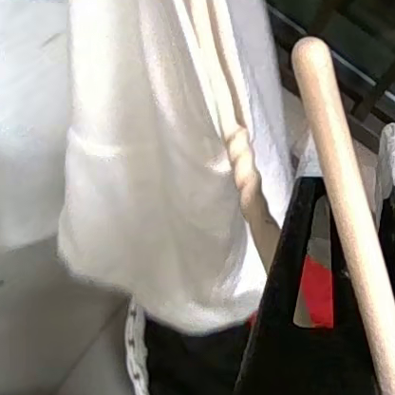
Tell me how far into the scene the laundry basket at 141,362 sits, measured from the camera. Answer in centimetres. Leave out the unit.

79.8

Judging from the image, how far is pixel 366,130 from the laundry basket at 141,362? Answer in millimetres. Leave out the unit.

504

